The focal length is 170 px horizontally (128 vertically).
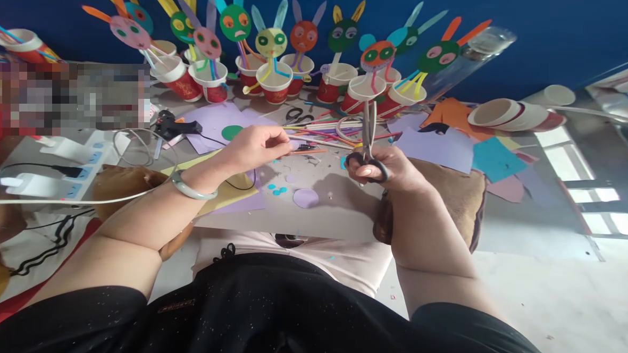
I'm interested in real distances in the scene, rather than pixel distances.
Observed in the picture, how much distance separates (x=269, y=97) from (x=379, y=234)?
0.447 m

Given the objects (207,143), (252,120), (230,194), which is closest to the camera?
(230,194)

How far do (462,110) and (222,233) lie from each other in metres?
0.771

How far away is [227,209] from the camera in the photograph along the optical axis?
0.928 ft

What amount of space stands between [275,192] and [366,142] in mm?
198

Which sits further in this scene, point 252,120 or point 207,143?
point 252,120

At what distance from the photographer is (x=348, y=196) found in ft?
1.224

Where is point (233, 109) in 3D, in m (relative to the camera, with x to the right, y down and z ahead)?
(-0.192, -0.213, 0.378)

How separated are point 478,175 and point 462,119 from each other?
9.12 inches

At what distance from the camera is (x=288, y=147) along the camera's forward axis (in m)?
0.242

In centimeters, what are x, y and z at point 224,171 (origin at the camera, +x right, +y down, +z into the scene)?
(-11.0, -0.9, 18.9)

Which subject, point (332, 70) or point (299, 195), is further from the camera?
point (332, 70)

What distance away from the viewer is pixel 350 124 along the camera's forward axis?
17.75 inches

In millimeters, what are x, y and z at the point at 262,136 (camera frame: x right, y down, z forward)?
(-68, -70, 216)

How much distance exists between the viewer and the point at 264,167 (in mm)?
344

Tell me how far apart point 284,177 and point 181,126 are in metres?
0.263

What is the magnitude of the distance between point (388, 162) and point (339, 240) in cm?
37.2

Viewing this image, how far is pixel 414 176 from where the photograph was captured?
260mm

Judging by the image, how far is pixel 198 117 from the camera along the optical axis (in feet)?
1.113

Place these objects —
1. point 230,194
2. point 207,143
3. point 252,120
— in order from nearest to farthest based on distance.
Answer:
point 230,194
point 207,143
point 252,120

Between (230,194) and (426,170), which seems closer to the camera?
(230,194)

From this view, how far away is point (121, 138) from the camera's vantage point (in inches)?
10.31

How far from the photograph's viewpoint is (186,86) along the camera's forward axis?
12.25 inches
